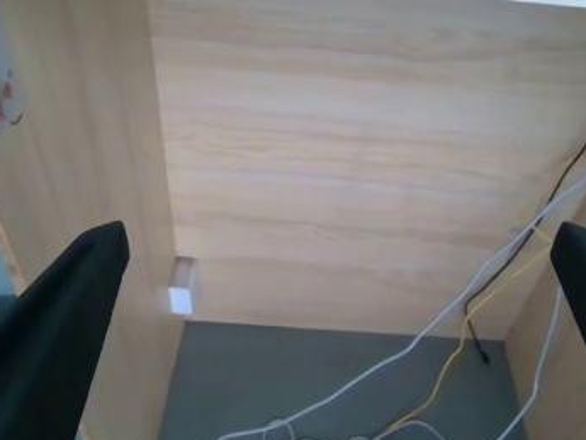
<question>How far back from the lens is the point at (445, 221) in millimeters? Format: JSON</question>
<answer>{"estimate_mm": 1068}</answer>
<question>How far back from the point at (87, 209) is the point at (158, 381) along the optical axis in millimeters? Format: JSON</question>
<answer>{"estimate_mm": 419}</answer>
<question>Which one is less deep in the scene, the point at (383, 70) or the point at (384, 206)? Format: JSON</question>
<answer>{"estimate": "point at (383, 70)"}</answer>
